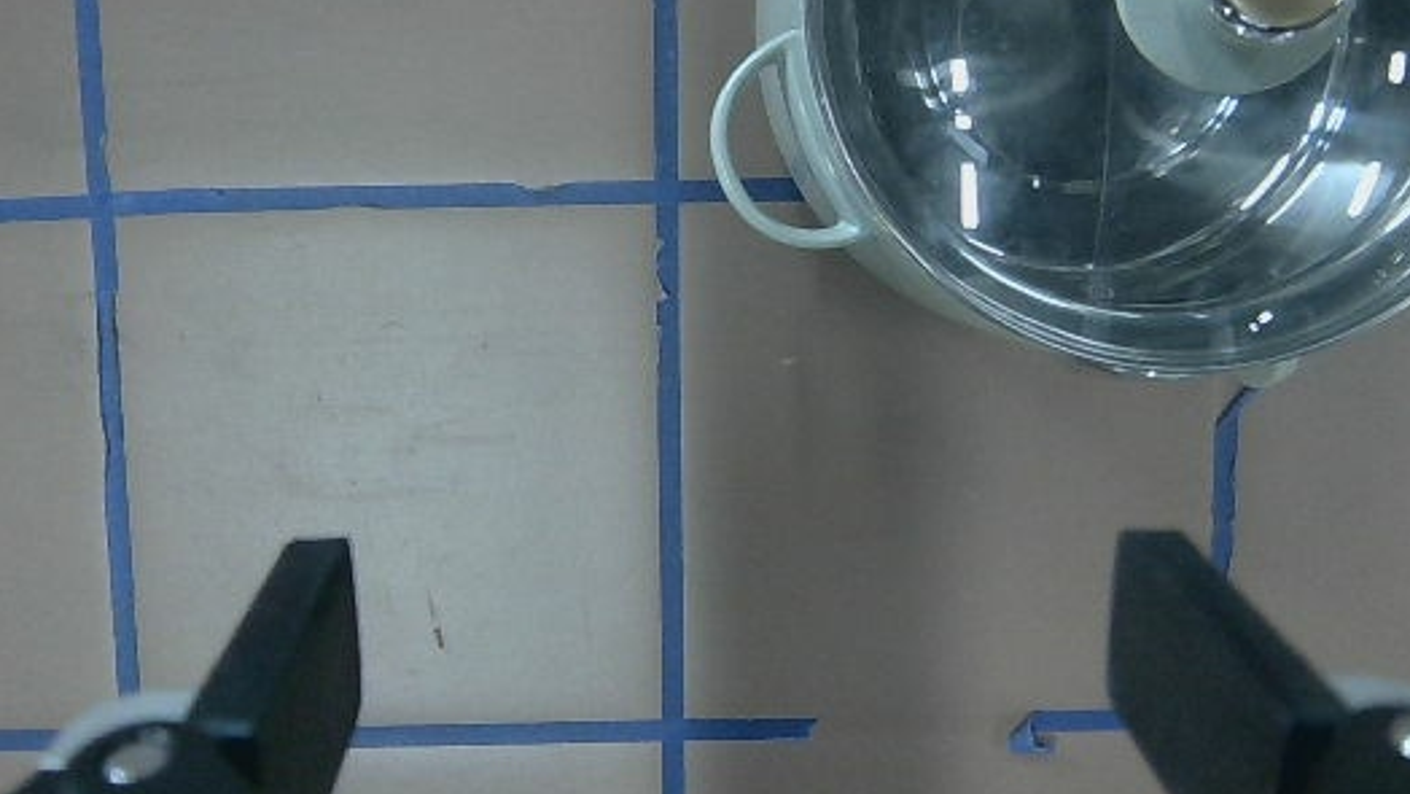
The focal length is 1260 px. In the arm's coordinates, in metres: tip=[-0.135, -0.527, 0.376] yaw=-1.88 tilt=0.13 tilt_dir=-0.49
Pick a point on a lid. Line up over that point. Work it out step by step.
Lid: pixel (1142, 25)
Going straight down, the gripper lands at: (668, 287)
Error right in the picture ≈ 0.131 m
Error up in the picture ≈ 0.088 m
Picture right, in the arm's axes = (cos(yaw), sin(yaw)) = (cos(-1.88), sin(-1.88)) = (-0.304, -0.953)
Picture up, in the arm's axes = (-sin(yaw), cos(yaw)) = (0.953, -0.304)
Move = error right × picture right + error up × picture up = 0.131 × (-0.304, -0.953) + 0.088 × (0.953, -0.304) = (0.044, -0.152) m
Goal = tip + move = (-0.135, -0.527) + (0.044, -0.152) = (-0.091, -0.679) m
Distance to move = √(0.044² + (-0.152)²) = 0.158 m
Lined up before moving (within 0.02 m)? 0.158 ≥ 0.02, so no
